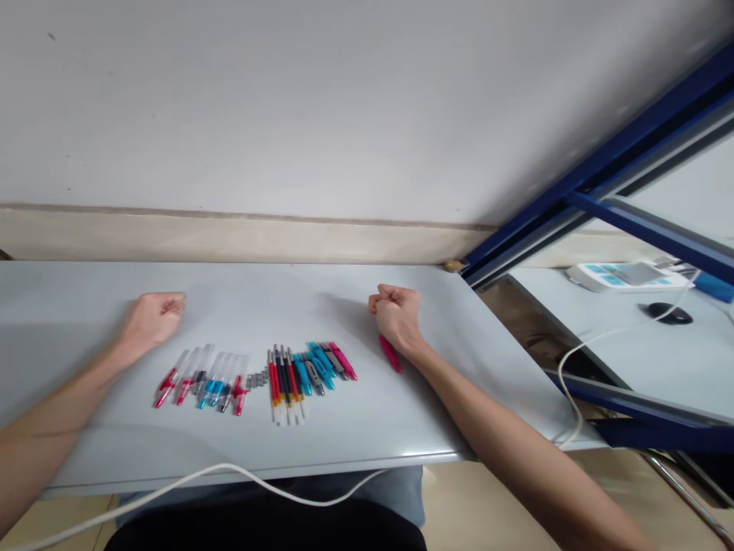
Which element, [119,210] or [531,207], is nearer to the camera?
[119,210]

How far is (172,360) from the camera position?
10.39 inches

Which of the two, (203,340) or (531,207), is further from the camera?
(531,207)

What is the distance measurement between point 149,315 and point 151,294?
0.036 meters

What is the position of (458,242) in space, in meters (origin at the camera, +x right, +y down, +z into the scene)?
(0.166, -0.086, 0.551)

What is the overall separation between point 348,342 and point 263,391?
0.150m

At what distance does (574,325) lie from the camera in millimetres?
584

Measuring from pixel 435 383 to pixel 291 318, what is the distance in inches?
8.61

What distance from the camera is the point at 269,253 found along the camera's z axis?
43.9cm

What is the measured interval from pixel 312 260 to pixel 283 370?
11.05 inches

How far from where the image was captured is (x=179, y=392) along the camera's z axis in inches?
9.45

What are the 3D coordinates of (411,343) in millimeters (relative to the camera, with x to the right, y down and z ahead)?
(53, 118, 353)

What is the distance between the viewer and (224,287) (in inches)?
15.03

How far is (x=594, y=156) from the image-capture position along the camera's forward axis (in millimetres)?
430

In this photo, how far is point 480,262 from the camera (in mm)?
594

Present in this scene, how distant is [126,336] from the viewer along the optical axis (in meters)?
0.222

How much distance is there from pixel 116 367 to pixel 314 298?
0.990 feet

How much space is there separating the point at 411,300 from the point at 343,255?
0.196 m

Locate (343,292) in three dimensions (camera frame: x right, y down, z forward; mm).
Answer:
(-46, 42, 462)

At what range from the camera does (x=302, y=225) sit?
1.326 feet
